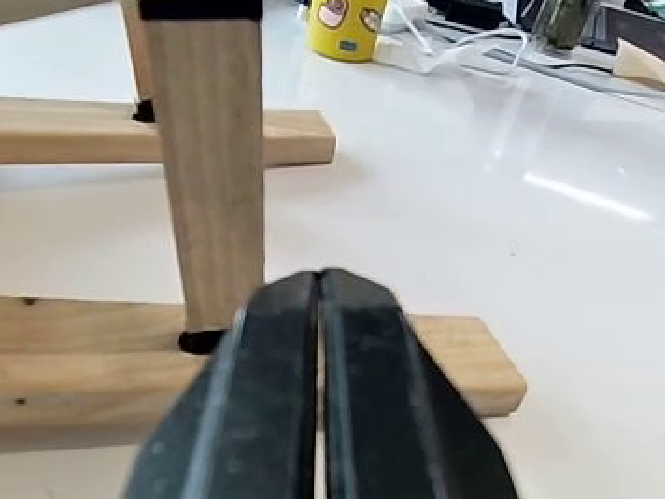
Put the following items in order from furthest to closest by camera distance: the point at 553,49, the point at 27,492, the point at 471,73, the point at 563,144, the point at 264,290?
the point at 553,49
the point at 471,73
the point at 563,144
the point at 27,492
the point at 264,290

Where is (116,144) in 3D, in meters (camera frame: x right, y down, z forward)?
(-0.106, -0.051, 0.275)

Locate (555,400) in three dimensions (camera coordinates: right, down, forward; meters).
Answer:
(0.089, 0.060, 0.229)

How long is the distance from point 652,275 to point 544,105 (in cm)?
27.5

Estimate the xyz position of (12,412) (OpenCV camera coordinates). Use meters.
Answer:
(-0.090, 0.046, 0.155)

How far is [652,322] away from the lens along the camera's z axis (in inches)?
11.38

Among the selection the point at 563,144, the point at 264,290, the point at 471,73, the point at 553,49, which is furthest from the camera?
the point at 553,49

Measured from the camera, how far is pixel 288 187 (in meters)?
0.33

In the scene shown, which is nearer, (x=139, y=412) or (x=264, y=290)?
(x=264, y=290)

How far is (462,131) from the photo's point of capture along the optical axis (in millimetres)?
458

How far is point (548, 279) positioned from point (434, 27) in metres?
0.51

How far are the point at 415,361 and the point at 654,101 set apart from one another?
2.245 feet

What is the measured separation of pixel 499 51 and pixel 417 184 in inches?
15.94

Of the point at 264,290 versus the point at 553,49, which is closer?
the point at 264,290

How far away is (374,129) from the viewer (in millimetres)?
427

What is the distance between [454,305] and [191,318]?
14.3 centimetres

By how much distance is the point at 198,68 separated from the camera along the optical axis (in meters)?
0.12

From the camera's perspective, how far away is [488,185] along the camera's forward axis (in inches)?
15.13

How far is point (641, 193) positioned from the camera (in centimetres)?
42.2

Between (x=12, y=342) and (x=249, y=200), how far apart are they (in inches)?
3.31

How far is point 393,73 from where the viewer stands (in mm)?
546

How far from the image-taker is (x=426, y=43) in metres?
0.64

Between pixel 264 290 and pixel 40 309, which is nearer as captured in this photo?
pixel 264 290
